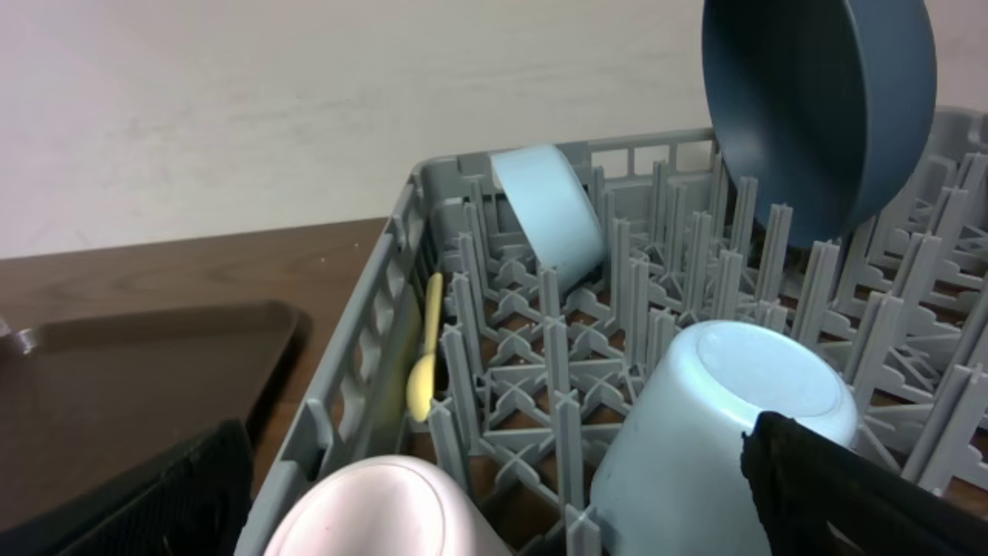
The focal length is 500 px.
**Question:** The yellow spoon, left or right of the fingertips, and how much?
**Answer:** Left 1.7 inches.

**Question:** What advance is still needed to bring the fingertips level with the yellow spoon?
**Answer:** Around 7.2 inches.

